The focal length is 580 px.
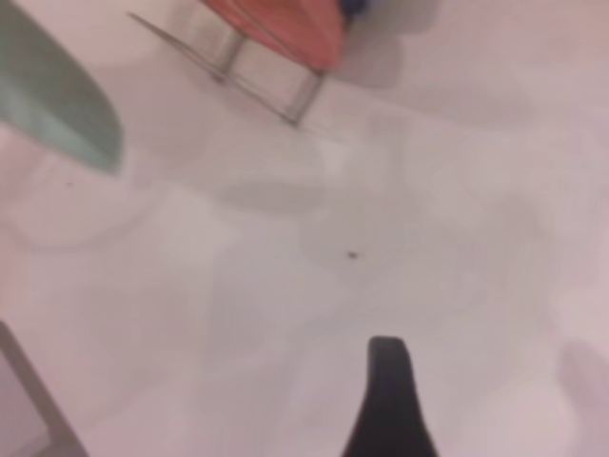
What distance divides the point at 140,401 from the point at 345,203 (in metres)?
0.21

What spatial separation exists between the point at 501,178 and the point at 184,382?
9.64 inches

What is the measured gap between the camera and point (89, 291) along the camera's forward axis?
1.531ft

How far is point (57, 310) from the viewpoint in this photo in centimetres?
48.1

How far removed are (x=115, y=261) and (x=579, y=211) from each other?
1.090ft

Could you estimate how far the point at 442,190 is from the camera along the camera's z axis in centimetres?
33.3

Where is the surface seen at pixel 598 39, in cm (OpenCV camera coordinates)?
(15.7, -10.2, 30.7)

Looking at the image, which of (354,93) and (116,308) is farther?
(116,308)

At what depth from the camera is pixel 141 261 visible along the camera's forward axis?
0.45 m

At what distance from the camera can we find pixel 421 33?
14.24 inches

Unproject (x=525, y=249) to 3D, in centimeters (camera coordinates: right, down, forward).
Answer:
(11.8, 0.9, 30.3)

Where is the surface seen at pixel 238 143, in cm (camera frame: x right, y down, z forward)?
(-4.4, -6.5, 42.0)

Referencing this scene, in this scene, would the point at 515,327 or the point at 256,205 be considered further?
the point at 256,205

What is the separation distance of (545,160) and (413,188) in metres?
0.07

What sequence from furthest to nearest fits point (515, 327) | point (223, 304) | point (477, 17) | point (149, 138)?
point (149, 138) → point (223, 304) → point (477, 17) → point (515, 327)

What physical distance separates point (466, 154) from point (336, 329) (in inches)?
5.02

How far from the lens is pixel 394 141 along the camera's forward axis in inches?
14.00

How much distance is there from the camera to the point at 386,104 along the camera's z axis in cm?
36.4

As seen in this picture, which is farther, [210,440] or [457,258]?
[210,440]

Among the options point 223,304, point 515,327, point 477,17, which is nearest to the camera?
point 515,327

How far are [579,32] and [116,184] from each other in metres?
0.35

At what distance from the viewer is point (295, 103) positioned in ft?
1.31

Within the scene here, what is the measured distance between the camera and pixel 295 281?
371mm
